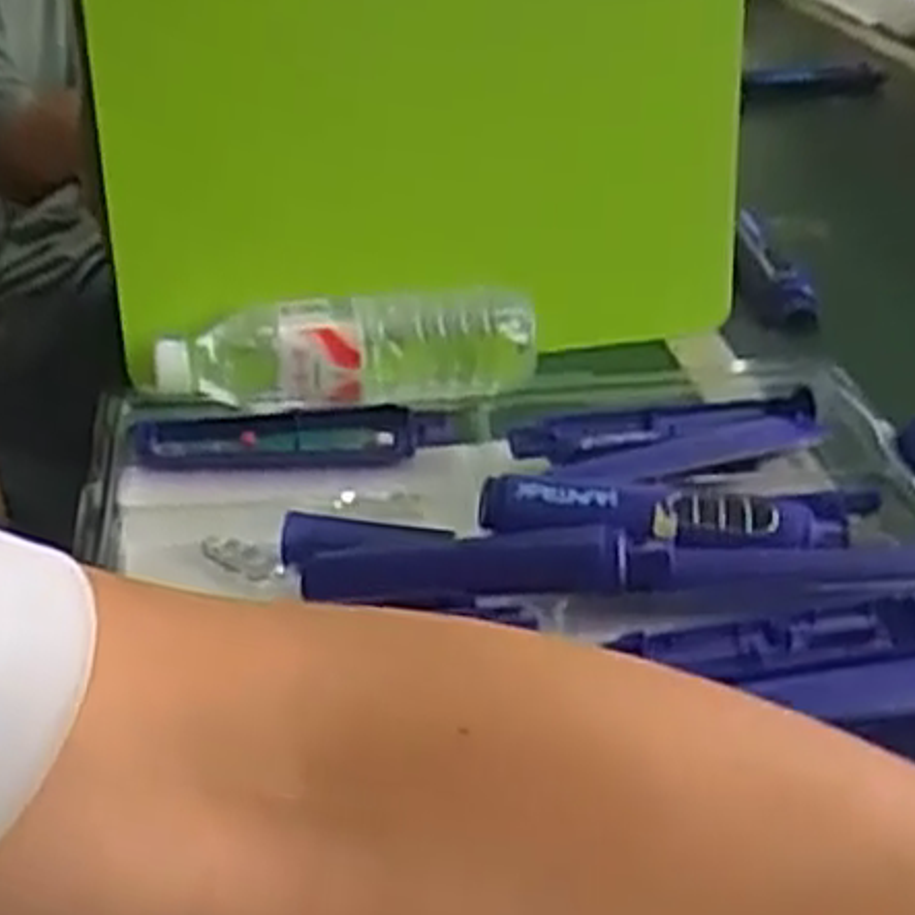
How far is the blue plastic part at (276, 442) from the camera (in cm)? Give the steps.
Edge pixels: (129, 444), (426, 436)
Physical size ~ 16.7 cm
Apparent size = sqrt((426 - 129)**2 + (444 - 436)**2) = 297 px
Focal length ~ 1400 px
Distance from the camera = focal length * physical size / apparent size = 1400 * 16.7 / 297 = 78.7 cm
